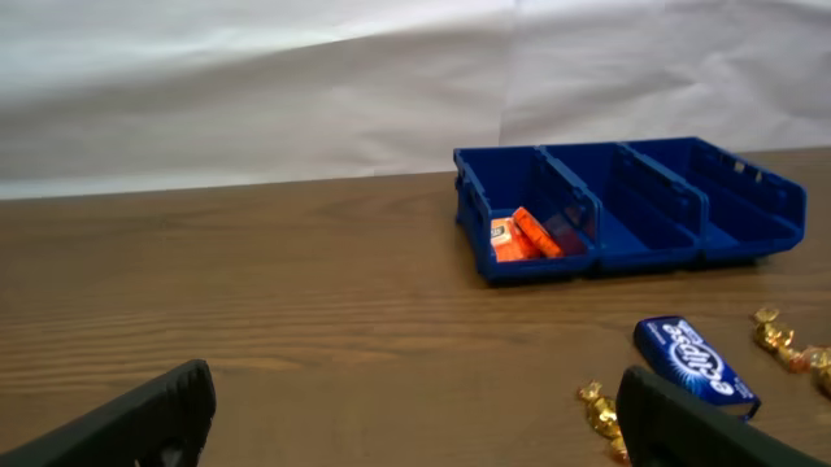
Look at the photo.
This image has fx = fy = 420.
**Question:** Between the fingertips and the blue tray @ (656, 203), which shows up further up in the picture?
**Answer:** In the picture, the blue tray @ (656, 203) appears further up.

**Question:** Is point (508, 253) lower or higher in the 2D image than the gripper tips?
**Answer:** In the 2D image, point (508, 253) appears higher than the gripper tips.

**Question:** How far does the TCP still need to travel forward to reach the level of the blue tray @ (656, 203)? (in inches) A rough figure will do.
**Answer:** About 13in, forward only.

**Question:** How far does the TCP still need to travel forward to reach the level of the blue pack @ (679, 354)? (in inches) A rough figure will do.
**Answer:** About 7in, forward only.

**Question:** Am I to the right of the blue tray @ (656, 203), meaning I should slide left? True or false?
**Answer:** false

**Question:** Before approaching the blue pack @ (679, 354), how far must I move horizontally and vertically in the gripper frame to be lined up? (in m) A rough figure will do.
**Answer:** It's 0.18m right and 0.13m down.

